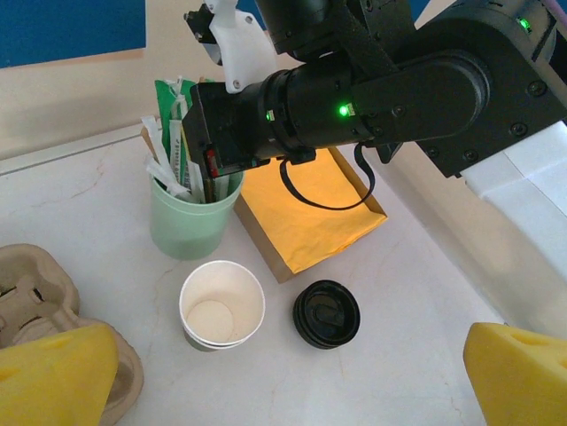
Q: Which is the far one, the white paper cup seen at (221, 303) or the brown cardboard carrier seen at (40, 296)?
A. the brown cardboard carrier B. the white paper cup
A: B
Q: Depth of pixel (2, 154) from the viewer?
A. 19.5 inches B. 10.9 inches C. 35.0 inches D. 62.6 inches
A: A
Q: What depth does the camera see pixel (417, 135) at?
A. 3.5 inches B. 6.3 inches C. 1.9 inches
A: B
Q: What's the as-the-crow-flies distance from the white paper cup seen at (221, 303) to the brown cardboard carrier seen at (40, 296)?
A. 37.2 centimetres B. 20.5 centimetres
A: B
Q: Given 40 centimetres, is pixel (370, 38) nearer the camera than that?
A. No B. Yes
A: B
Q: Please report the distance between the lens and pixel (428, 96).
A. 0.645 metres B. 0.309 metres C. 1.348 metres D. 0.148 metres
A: D
